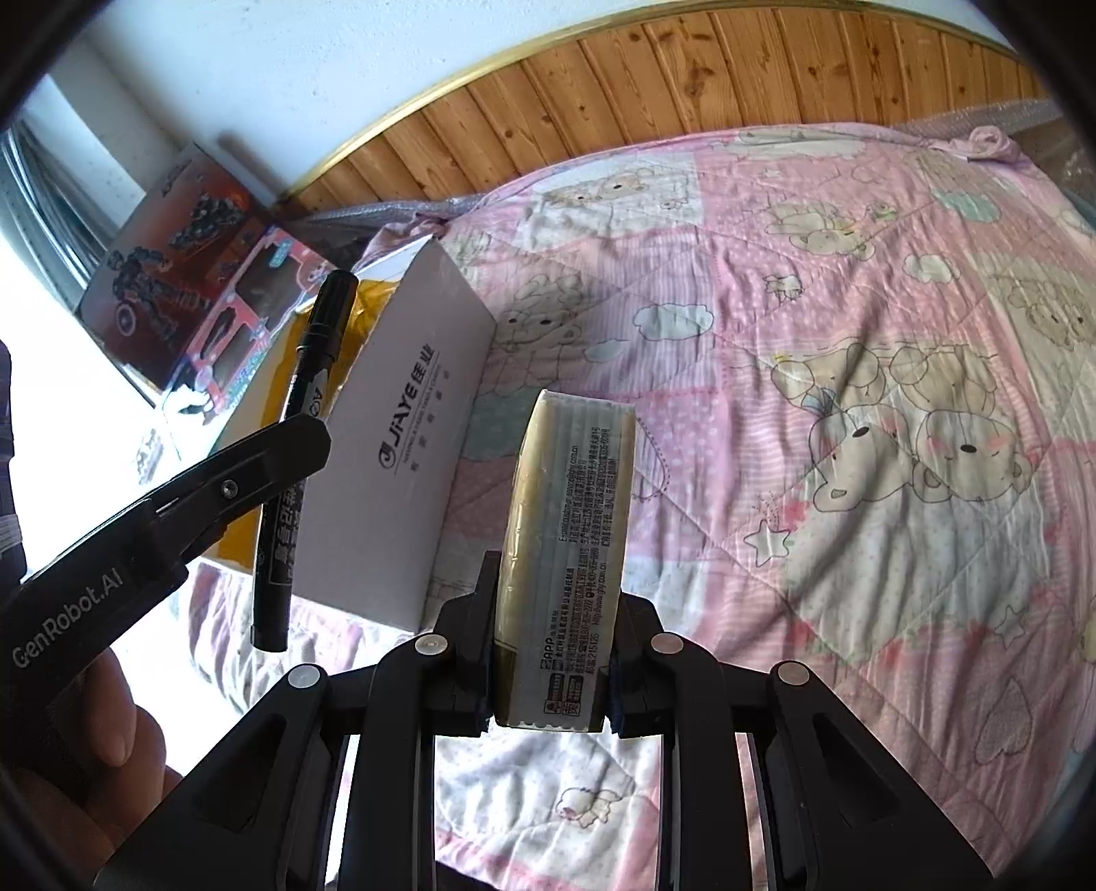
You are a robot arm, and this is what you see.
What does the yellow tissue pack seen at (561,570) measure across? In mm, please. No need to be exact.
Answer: 25 mm
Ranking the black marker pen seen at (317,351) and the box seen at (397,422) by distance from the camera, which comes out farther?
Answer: the box
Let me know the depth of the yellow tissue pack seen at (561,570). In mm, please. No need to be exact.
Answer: 83 mm
